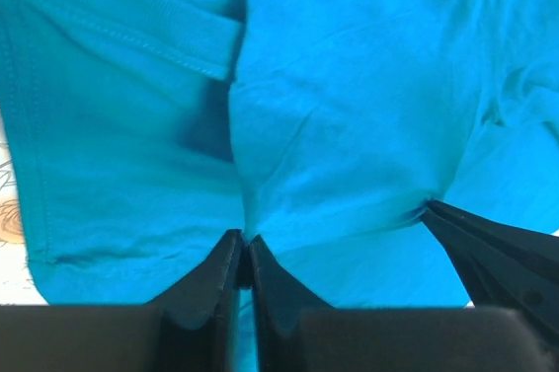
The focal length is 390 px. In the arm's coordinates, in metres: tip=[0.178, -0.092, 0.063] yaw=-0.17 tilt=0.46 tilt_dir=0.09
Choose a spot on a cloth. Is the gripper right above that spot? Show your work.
Cloth: at (384, 83)
Going straight down, the gripper lands at: (198, 164)
Gap right in the image ≈ 0.096 m
Gap up in the image ≈ 0.024 m
Image right, in the arm's axes = (cos(yaw), sin(yaw)) = (cos(-0.17), sin(-0.17)) = (0.986, -0.169)
Image up, in the arm's axes = (-sin(yaw), cos(yaw)) = (0.169, 0.986)
Move = gap right × image right + gap up × image up = 0.096 × (0.986, -0.169) + 0.024 × (0.169, 0.986) = (0.099, 0.007) m
New position = tip + move = (0.178, -0.092) + (0.099, 0.007) = (0.277, -0.085) m
Length of the move = √(0.099² + 0.007²) = 0.099 m
Lined up (within 0.02 m)? 0.099 ≥ 0.02, so no
